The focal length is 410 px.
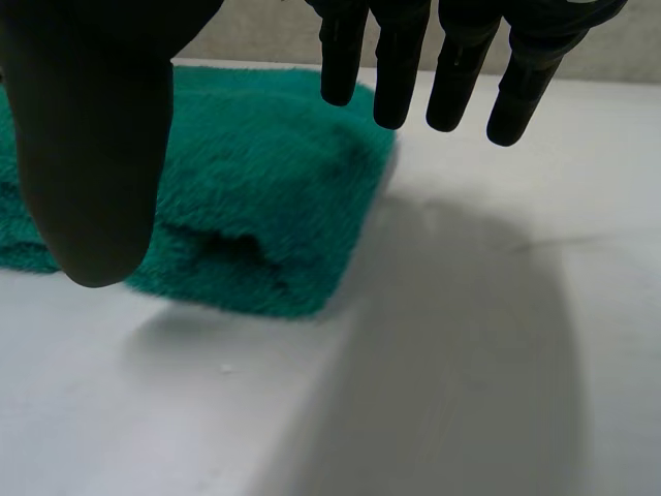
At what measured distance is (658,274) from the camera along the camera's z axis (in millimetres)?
177

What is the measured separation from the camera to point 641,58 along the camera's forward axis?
0.510m

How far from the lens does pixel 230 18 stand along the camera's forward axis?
73.8 cm

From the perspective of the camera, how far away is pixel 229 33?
0.754 meters

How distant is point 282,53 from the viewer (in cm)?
72.5

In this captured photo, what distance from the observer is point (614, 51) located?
519 mm

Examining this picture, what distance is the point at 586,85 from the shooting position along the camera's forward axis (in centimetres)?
50.7

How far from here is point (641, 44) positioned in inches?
19.86

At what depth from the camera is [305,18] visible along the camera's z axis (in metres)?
0.677
